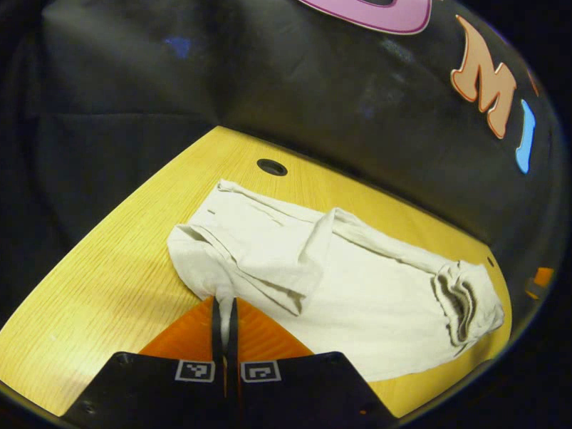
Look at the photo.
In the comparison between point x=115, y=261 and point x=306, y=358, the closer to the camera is point x=306, y=358.
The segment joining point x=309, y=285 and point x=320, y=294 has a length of 1.6 centimeters.
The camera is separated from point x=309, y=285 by 18.6 centimeters.
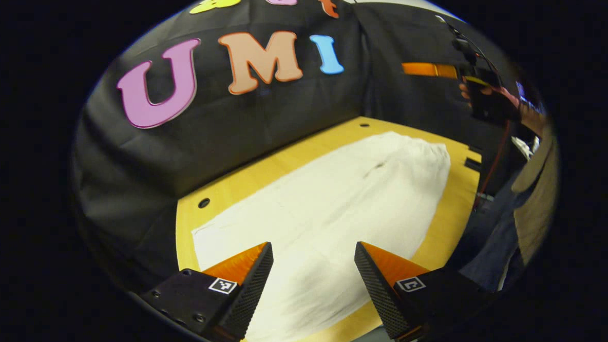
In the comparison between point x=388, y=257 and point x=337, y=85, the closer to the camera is point x=388, y=257.
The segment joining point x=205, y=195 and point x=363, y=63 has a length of 92.2 centimeters.
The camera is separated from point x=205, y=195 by 48.9 centimeters.
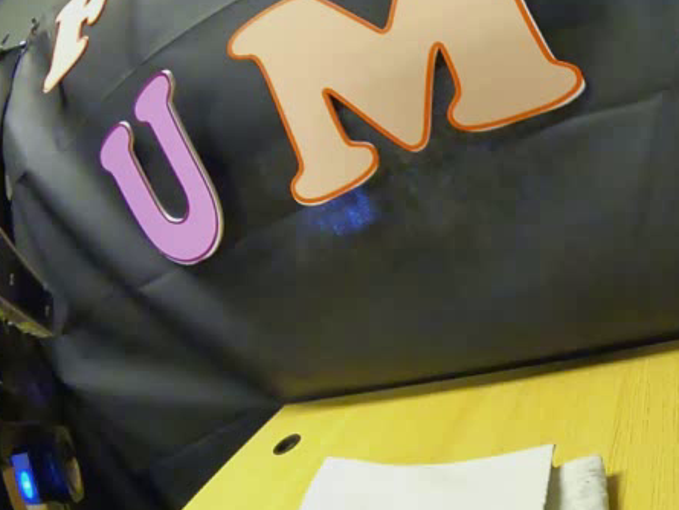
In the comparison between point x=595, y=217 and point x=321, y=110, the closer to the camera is point x=595, y=217.
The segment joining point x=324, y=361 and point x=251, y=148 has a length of 36.8 centimeters.
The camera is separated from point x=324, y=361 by 75.2 centimeters.
